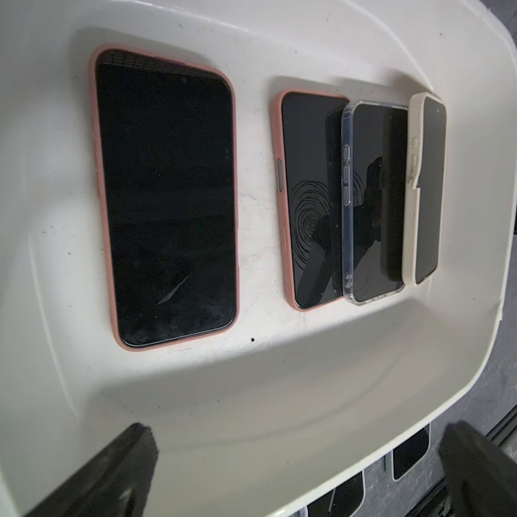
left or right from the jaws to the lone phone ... Left.
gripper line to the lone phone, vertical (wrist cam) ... 0.039 m up.
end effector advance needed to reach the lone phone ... 0.109 m.
